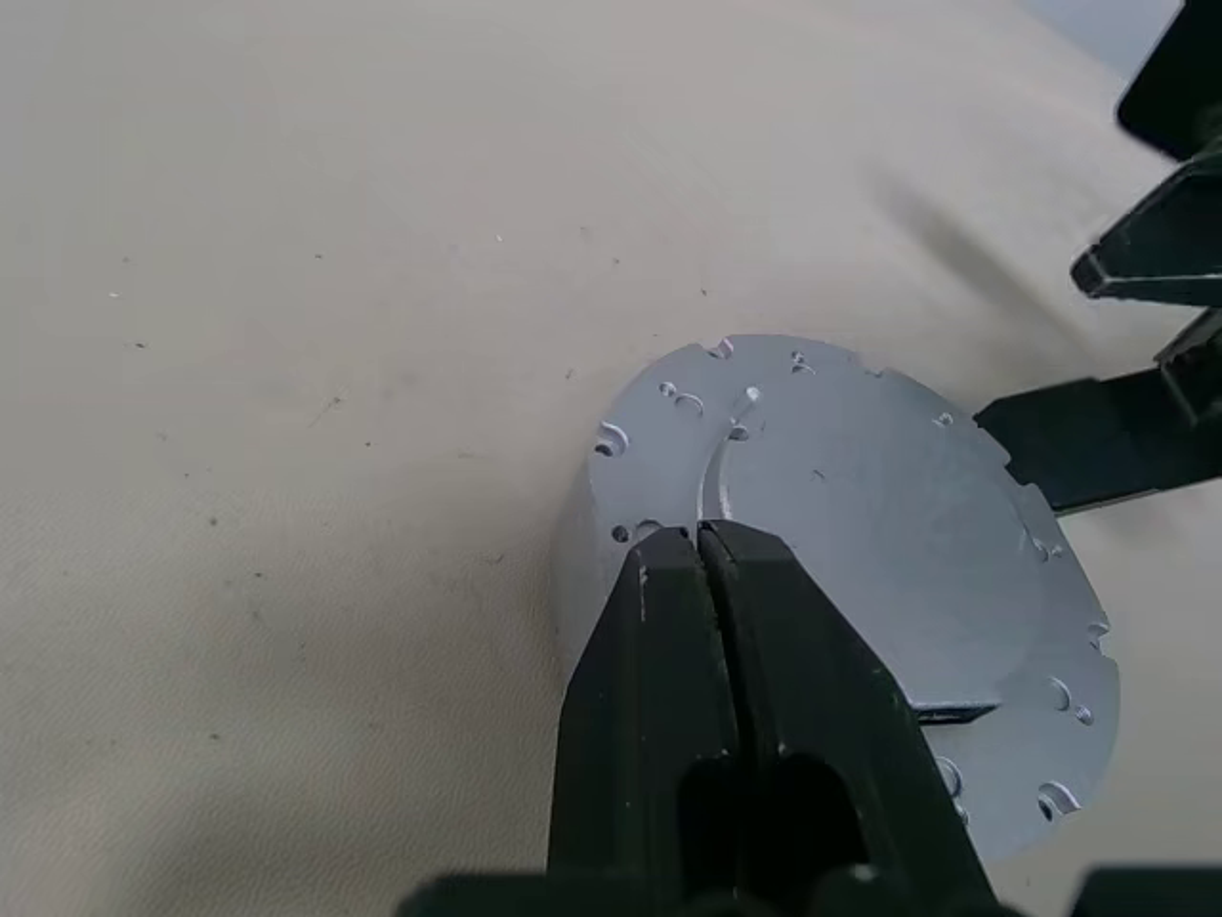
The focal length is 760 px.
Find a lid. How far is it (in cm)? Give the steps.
Location: (898, 554)
Endpoints: (589, 460), (1118, 693)
Apparent size = √((1118 − 589)² + (693 − 460)²) = 578 px
Real size ≈ 9.4 cm
Distance = focal length × real size / apparent size = 760 × 9.4 / 578 = 12.4 cm
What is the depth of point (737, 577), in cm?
7.8
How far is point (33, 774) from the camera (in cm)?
9.7
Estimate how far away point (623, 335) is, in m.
0.184
